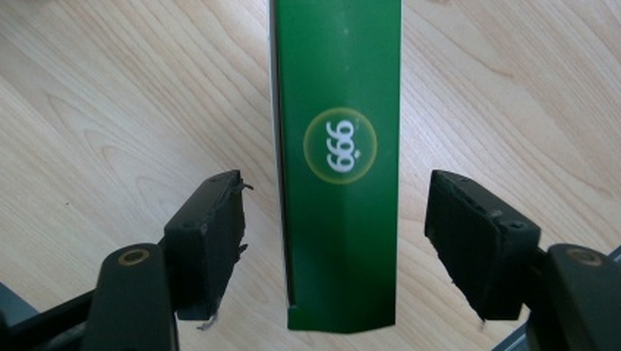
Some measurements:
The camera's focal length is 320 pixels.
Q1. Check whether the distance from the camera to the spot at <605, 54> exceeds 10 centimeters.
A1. yes

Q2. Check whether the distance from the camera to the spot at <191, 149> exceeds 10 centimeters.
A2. yes

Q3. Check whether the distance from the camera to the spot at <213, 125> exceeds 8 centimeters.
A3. yes

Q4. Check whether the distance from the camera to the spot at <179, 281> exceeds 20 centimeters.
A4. no

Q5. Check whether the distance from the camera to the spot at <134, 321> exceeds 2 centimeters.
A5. yes

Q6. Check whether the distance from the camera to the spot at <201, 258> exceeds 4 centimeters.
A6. yes

